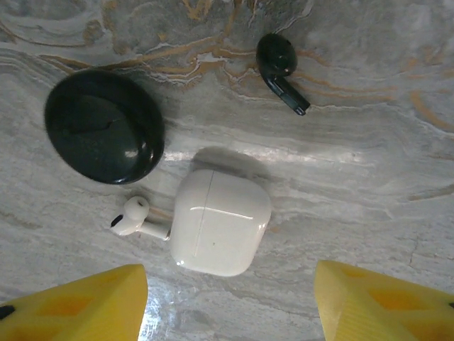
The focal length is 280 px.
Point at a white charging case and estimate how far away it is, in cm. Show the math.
Pixel: (220, 222)
Opposite edges: (173, 212), (262, 235)
Size in pixels = √((262 − 173)² + (235 − 212)²) = 92 px
Actual size ≈ 4.3 cm
Distance = focal length × actual size / size in pixels = 280 × 4.3 / 92 = 13.1 cm
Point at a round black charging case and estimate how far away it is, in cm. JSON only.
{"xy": [104, 135], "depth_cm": 10.9}
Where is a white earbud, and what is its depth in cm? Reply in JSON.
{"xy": [135, 217], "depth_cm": 14.3}
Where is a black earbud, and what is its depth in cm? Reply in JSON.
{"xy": [279, 67], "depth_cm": 9.3}
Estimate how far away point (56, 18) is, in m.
0.11
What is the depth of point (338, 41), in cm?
9.7
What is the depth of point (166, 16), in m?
0.10
